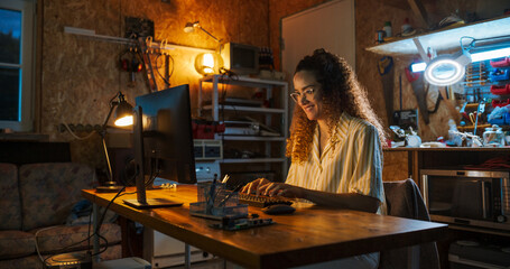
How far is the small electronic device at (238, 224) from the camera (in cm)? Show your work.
Endpoints: (209, 225), (274, 223)
Real size ≈ 16.3 cm
Apparent size = √((274 - 209)² + (225 - 223)²) = 65 px
Focal length ≈ 430 px
Distance = focal length · real size / apparent size = 430 · 16.3 / 65 = 107.8 cm
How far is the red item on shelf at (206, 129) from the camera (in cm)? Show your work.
Endpoints: (192, 129), (225, 129)
Real size ≈ 30.3 cm
Apparent size = 225 - 192 = 33 px
Distance = focal length · real size / apparent size = 430 · 30.3 / 33 = 394.8 cm
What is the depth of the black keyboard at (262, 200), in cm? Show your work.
Endpoints: (237, 198), (291, 205)
Real size ≈ 18.6 cm
Apparent size = √((291 - 237)² + (205 - 198)²) = 54 px
Distance = focal length · real size / apparent size = 430 · 18.6 / 54 = 148.1 cm
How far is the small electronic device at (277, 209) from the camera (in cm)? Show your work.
Endpoints: (262, 210), (295, 209)
Real size ≈ 10.1 cm
Apparent size = √((295 - 262)² + (210 - 209)²) = 33 px
Distance = focal length · real size / apparent size = 430 · 10.1 / 33 = 131.6 cm
